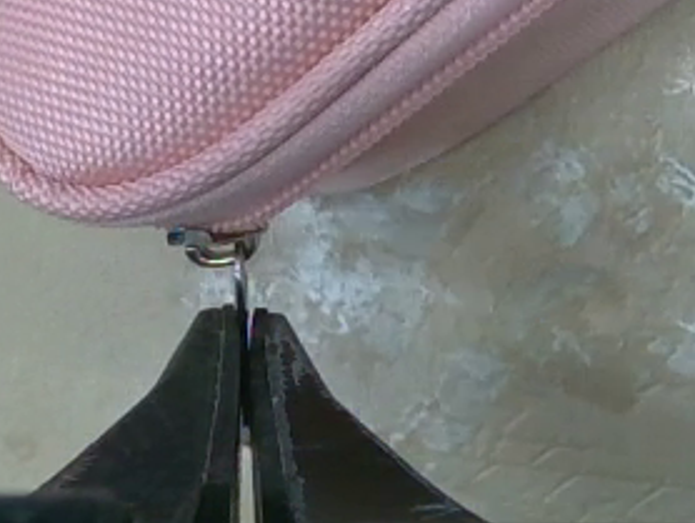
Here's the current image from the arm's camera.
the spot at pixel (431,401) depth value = 0.21 metres
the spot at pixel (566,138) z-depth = 0.20 metres
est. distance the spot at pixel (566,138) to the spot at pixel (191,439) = 0.13 metres
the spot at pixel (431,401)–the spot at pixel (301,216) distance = 0.05 metres
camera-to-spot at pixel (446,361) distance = 0.21 metres
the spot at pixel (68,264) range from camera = 0.24 metres
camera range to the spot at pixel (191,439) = 0.09 metres
